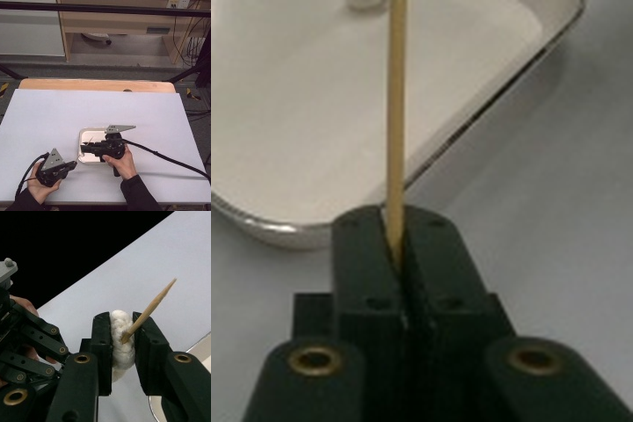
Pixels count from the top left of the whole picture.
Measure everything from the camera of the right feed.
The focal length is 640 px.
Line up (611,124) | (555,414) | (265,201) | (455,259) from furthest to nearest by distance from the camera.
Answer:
1. (611,124)
2. (265,201)
3. (455,259)
4. (555,414)

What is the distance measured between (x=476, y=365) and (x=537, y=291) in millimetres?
89

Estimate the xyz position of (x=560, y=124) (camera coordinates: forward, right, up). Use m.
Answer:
(0.201, 0.041, 0.026)

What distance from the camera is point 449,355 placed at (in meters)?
0.076

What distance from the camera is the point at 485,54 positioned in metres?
0.212

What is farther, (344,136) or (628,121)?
(628,121)

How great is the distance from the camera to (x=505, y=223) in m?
0.174

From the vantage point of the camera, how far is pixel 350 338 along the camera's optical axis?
7.7cm

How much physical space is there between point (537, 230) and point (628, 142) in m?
0.047

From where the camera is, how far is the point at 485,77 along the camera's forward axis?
0.675ft

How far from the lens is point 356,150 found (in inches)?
7.05

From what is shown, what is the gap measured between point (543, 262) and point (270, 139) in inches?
3.18

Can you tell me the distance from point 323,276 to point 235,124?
0.184 feet

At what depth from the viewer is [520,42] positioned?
219 millimetres

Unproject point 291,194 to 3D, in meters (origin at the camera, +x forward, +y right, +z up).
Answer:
(0.166, -0.035, 0.004)

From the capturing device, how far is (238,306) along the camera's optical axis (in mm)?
146

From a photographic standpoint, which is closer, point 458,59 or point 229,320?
point 229,320
